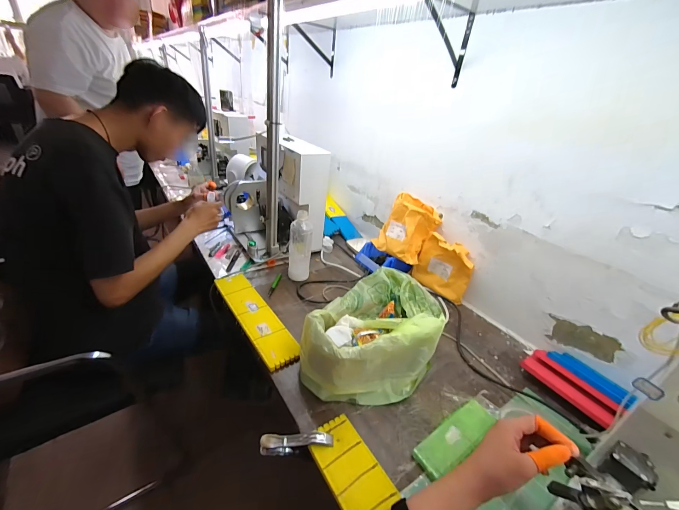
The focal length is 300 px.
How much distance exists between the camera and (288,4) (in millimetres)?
806

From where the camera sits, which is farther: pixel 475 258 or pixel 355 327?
pixel 475 258

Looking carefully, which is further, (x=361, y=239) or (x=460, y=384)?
(x=361, y=239)

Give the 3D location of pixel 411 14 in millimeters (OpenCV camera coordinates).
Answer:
(203, -673, 832)

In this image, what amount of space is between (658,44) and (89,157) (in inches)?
42.30

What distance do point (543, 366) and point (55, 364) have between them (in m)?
1.05

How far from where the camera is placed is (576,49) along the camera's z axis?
0.58 metres

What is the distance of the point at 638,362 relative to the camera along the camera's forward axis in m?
0.59

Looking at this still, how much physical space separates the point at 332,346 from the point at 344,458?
0.558 feet

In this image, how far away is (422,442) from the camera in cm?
50.6

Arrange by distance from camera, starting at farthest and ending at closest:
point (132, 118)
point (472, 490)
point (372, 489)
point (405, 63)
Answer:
1. point (405, 63)
2. point (132, 118)
3. point (372, 489)
4. point (472, 490)

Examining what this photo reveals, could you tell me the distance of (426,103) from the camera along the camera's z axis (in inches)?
34.44

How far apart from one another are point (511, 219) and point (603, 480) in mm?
528

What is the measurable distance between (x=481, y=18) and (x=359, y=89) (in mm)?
478

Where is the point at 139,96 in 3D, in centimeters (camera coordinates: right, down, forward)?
(-51.6, -40.9, 76.7)

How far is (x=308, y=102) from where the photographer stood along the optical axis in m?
1.33

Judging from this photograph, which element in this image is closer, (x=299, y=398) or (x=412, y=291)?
(x=299, y=398)

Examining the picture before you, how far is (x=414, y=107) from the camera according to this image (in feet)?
3.00

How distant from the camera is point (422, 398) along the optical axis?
588 mm

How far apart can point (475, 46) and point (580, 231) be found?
500mm

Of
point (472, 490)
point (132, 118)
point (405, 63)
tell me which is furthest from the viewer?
point (405, 63)

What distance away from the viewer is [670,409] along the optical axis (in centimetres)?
36.8

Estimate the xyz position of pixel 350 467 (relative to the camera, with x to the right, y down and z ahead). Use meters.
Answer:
(0.017, 0.327, 0.457)
